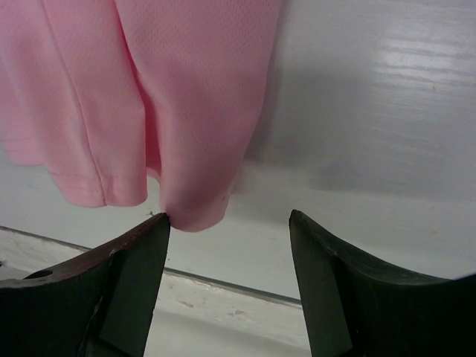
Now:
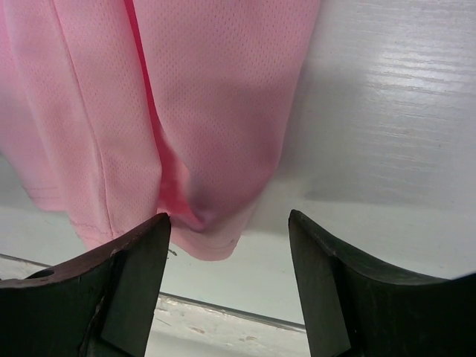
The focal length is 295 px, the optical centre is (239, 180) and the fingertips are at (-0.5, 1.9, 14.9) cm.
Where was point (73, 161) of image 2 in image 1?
[48, 104]
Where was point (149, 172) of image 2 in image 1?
[132, 116]
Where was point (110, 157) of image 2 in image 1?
[89, 99]
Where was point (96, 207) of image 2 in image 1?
[78, 153]
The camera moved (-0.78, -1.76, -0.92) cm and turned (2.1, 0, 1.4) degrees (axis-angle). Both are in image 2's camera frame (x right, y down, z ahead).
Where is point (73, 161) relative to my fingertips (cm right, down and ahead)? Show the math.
In image 1: (48, 104)
Lens distortion: small
Without the rotation = (48, 104) rotated by (-2.1, 0, -1.4) degrees = (48, 120)
Parallax in y = 120 − 161 = -41 px
Pixels from centre = 120 − 180 = -60 px
Depth = (focal length × move down − pixels from centre × move ahead) / parallax = (295 × (-1.76) − (-60) × (-0.92)) / (-41) = (-519.2 − 55.2) / (-41) = -574.4 / (-41) = 14.0 cm
Right of the camera = (x − centre x) × depth / focal length = (73 − 239) × 14.0 / 295 = -7.9 cm
Down from the camera = (y − centre y) × depth / focal length = (161 − 180) × 14.0 / 295 = -0.9 cm
Offset = (right, down, depth) − fingertips = (-7.9, -0.9, 14.0) − (-0.5, 1.9, 14.9) = (-7.4, -2.8, -0.9) cm
Between the fingers? no
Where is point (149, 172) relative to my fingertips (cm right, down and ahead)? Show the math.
In image 1: (132, 116)
Lens distortion: small
Without the rotation = (132, 116) rotated by (-2.1, 0, -1.4) degrees = (131, 130)
Parallax in y = 130 − 172 = -42 px
Pixels from centre = 130 − 180 = -50 px
Depth = (focal length × move down − pixels from centre × move ahead) / parallax = (295 × (-1.76) − (-50) × (-0.92)) / (-42) = (-519.2 − 46) / (-42) = -565.2 / (-42) = 13.5 cm
Right of the camera = (x − centre x) × depth / focal length = (149 − 239) × 13.5 / 295 = -4.1 cm
Down from the camera = (y − centre y) × depth / focal length = (172 − 180) × 13.5 / 295 = -0.4 cm
Offset = (right, down, depth) − fingertips = (-4.1, -0.4, 13.5) − (-0.5, 1.9, 14.9) = (-3.6, -2.3, -1.4) cm
Between the fingers? no
